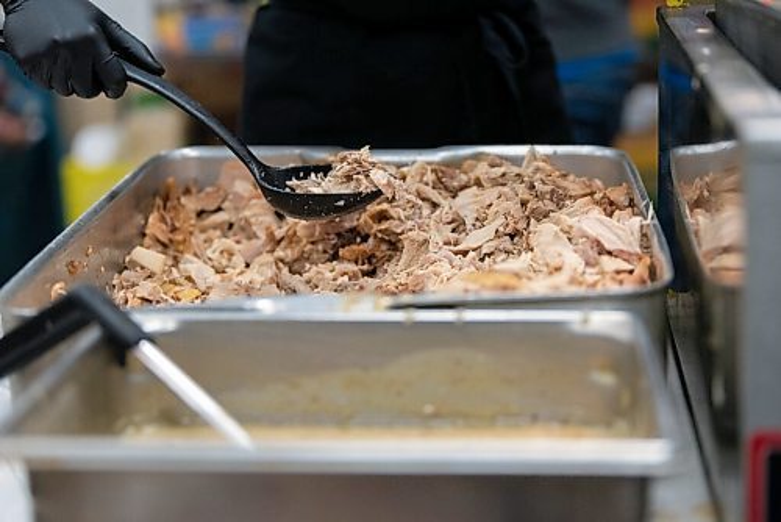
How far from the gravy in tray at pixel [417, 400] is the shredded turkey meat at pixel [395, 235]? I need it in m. 0.32 m
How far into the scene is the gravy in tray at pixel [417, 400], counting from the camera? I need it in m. 1.38 m
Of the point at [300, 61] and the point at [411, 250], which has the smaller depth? The point at [411, 250]
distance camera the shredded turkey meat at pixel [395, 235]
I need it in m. 1.68 m
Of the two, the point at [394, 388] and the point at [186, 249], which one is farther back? The point at [186, 249]
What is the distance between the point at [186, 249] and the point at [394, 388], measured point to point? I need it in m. 0.45 m
